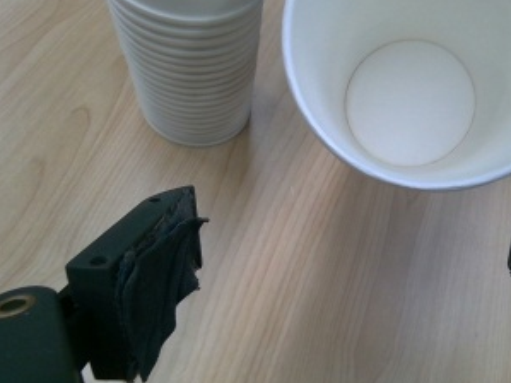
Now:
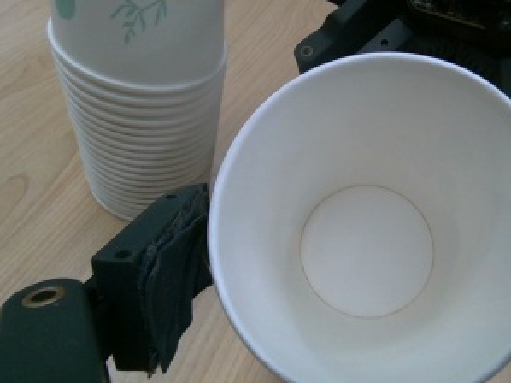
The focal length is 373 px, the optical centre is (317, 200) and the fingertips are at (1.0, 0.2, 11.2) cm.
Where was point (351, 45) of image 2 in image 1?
out of view
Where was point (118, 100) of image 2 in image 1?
[166, 31]
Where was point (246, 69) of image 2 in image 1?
out of view
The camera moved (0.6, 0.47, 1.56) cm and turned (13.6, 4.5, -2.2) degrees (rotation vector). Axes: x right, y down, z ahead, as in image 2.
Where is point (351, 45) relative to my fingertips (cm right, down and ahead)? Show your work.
Match in image 1: out of view, so can't triangulate
Estimated depth ~ 15.1 cm
Right of the camera = (x - centre x) * depth / focal length = (351 - 317) * 15.1 / 373 = 1.4 cm
Down from the camera = (y - centre y) * depth / focal length = (45 - 200) * 15.1 / 373 = -6.3 cm
From the fingertips = (right, down, depth) - fingertips = (1.4, -6.3, 15.1) - (1.0, 0.2, 11.2) = (0.4, -6.5, 3.9) cm
If I closed now, would that point be between the fingertips? no
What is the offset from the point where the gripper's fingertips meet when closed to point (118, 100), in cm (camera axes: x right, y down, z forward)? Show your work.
Match in image 1: (166, 31)
Lens distortion: small
Corrected for the turn = (166, 31) rotated by (-13.6, -4.5, 2.2) degrees = (149, 119)
Parallax in x = 149 - 118 = 31 px
Pixels from centre = 149 - 317 = -168 px
Depth = (focal length * move right - pixels from centre * move ahead) / parallax = (373 * 0.6 - (-168) * 1.56) / 31 = (223.8 - (-262.08)) / 31 = 485.88 / 31 = 15.7 cm
Right of the camera ~ -8.5 cm
Down from the camera ~ -4.3 cm
From the fingertips = (right, down, depth) - fingertips = (-8.5, -4.3, 15.7) - (1.0, 0.2, 11.2) = (-9.5, -4.5, 4.5) cm
If I closed now, would that point be between the fingertips? no
